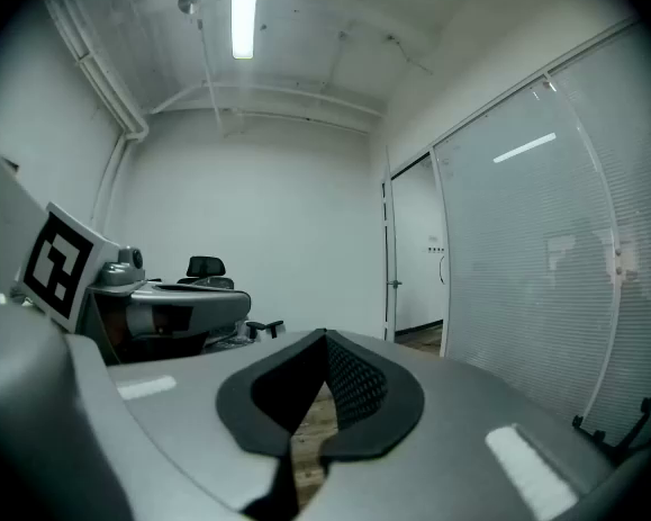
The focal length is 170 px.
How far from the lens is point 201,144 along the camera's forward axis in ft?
5.520

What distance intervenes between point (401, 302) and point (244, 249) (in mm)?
2042

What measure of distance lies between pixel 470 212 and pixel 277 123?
2578 millimetres

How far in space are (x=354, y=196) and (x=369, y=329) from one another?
5.879 ft

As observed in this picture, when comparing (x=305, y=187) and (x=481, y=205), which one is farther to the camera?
(x=305, y=187)

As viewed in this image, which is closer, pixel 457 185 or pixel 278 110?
pixel 457 185

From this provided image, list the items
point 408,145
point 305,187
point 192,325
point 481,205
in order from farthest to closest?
point 305,187 → point 408,145 → point 481,205 → point 192,325

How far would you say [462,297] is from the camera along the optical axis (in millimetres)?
1067

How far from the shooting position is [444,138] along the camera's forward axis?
1084 mm

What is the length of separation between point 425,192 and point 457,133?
2.113 ft

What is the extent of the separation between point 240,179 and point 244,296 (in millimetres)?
2184

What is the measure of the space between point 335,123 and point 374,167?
0.872m

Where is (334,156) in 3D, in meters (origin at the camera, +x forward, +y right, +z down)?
(2.146, 0.124, -1.455)

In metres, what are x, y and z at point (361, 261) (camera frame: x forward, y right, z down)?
(2.156, 0.463, 0.017)

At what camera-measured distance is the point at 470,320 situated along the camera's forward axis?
0.987m

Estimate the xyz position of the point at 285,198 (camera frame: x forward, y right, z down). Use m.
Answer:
(1.950, -0.494, -0.747)

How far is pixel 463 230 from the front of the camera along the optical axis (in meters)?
1.055

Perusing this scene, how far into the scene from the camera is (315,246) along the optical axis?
2.015 meters

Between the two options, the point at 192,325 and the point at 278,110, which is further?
the point at 278,110

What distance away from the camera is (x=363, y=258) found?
2.167 metres

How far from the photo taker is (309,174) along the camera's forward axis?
6.695 ft

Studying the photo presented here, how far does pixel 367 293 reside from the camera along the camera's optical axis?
7.071 ft

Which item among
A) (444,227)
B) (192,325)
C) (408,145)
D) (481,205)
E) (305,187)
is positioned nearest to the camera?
(192,325)
